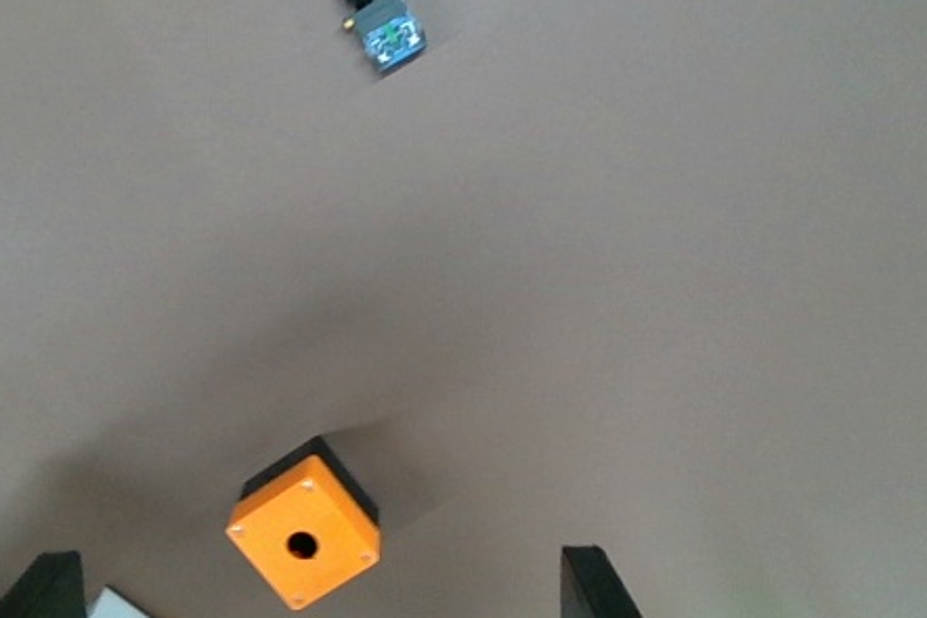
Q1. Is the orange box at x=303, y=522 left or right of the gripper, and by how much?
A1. 3.4 centimeters left

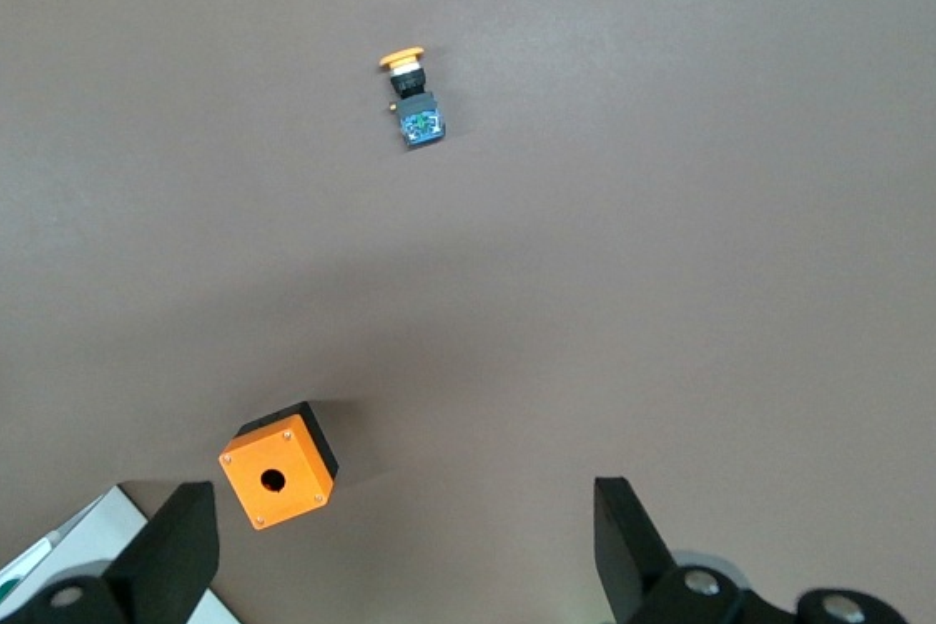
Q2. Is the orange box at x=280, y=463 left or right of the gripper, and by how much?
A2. 13.0 centimeters left

